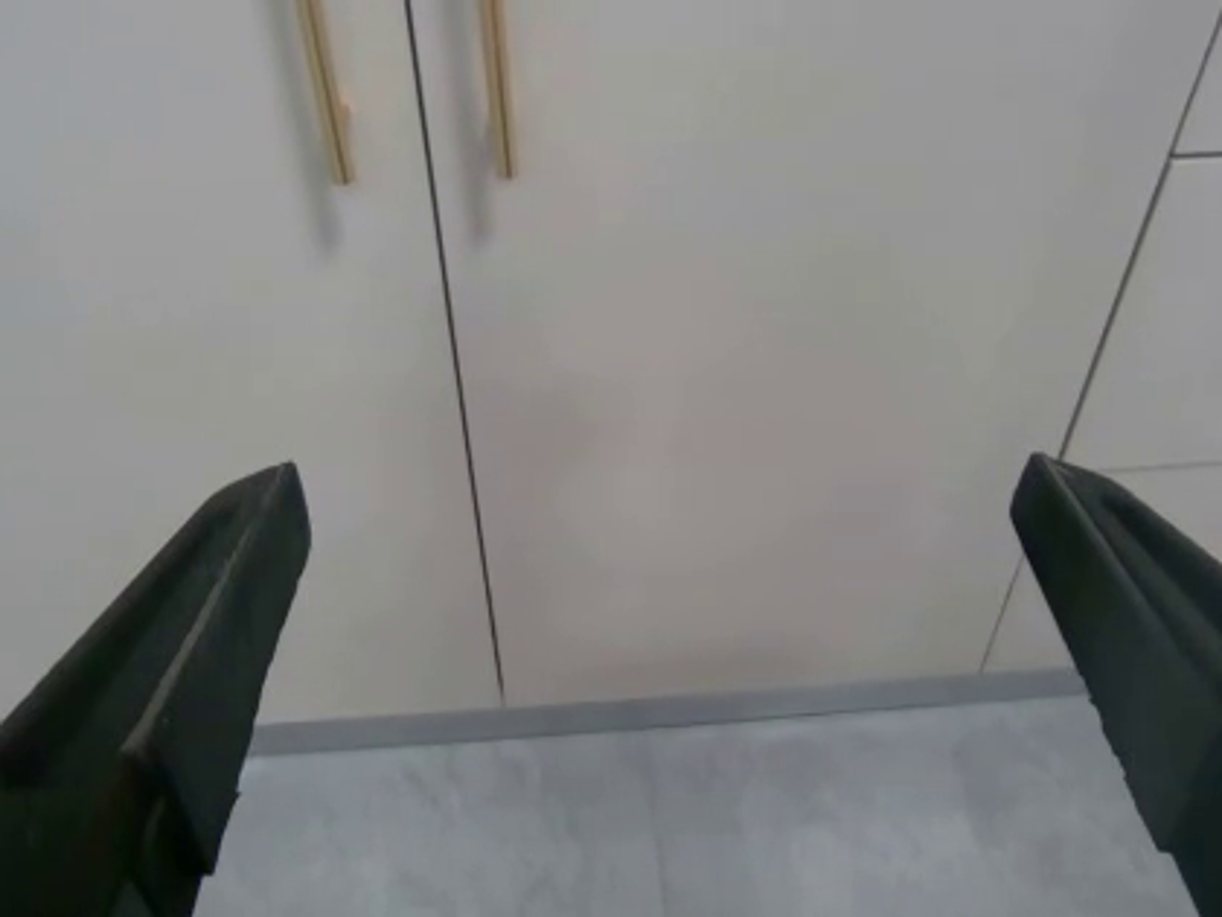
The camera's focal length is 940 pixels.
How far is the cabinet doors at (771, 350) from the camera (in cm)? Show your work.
Real span ≈ 40.7 cm
Opposite edges: (464, 350), (1089, 350)
Span in the image = 1089 − 464 = 625 px
Depth = focal length × real span / span in the image = 940 × 40.7 / 625 = 61.2 cm
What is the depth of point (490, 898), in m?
0.82
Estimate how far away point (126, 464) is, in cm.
60.8
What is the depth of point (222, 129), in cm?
47.2
